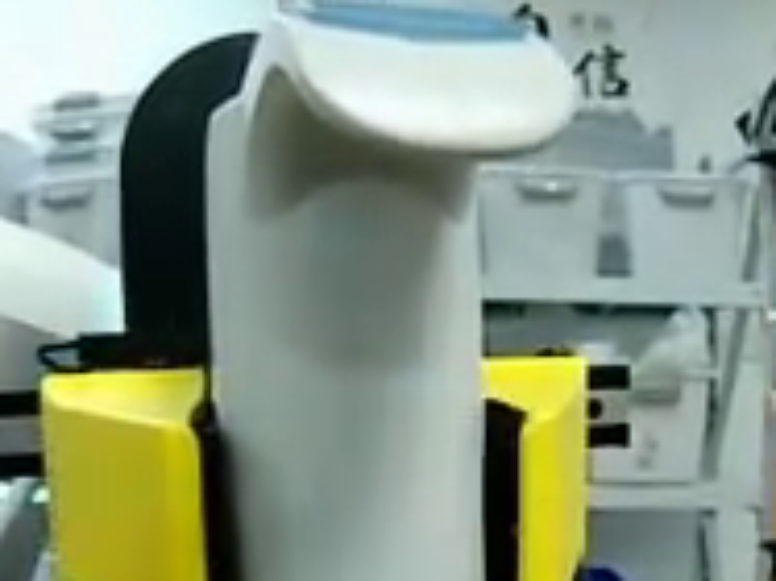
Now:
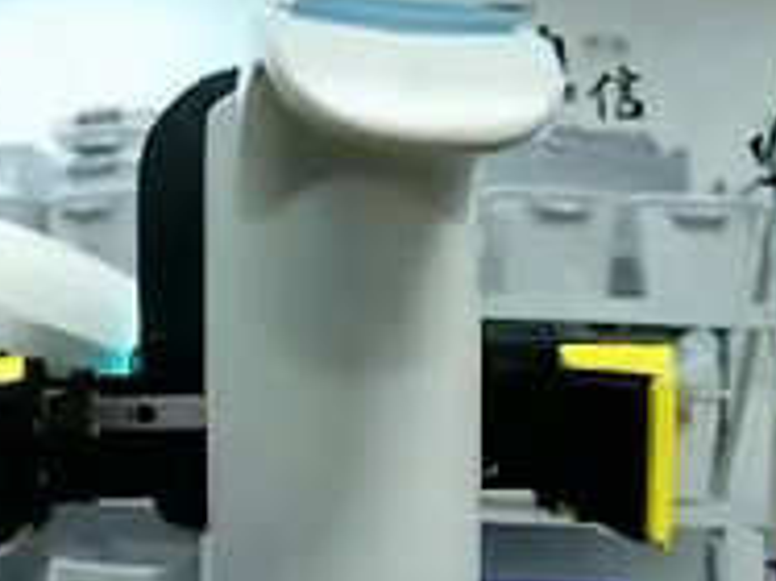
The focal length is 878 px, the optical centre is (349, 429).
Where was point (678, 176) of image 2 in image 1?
[664, 154]
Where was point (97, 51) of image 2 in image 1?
[75, 36]
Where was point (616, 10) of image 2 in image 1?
out of view
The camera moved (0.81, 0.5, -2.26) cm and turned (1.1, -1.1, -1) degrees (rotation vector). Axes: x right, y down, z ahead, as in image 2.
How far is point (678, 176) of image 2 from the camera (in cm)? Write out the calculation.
In image 1: (664, 154)
Lens distortion: too large to triangulate
Estimated depth ≈ 224.4 cm
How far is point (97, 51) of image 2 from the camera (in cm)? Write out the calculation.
In image 1: (75, 36)
Lens distortion: too large to triangulate
Estimated depth ≈ 243.4 cm
